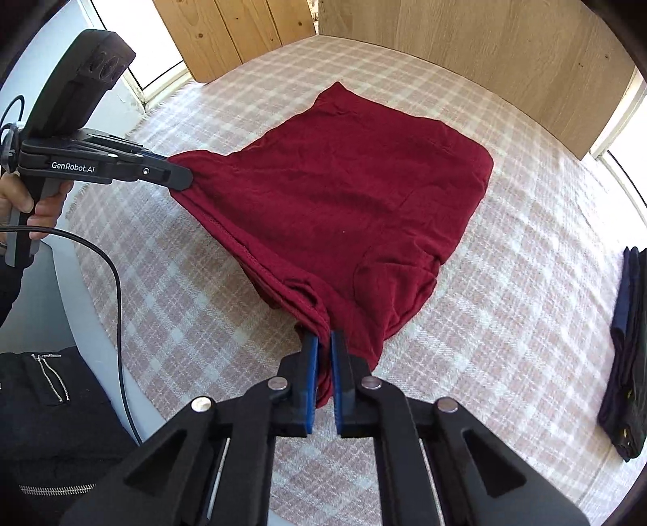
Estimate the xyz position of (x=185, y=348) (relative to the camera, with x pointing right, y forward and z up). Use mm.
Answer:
(-124, 190, -70)

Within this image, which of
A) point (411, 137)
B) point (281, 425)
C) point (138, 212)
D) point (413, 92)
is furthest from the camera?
point (413, 92)

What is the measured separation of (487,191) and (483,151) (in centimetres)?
4.5

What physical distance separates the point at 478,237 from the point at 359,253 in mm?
123

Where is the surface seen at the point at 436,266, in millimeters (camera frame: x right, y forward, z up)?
(87, 181, 3)

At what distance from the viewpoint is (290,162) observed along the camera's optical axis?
22.2cm

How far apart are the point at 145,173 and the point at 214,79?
32.3 cm

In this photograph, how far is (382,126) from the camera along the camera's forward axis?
0.226m

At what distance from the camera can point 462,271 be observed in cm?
19.4

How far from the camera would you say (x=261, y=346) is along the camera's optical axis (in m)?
0.188

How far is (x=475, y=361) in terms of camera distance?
0.170 m

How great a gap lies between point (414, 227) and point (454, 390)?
0.137 metres

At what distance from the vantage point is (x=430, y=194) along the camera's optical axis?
0.197m

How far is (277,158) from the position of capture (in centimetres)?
22.6

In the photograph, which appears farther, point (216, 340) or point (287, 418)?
point (216, 340)

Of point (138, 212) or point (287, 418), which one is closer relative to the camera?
point (287, 418)

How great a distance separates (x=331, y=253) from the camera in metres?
0.187
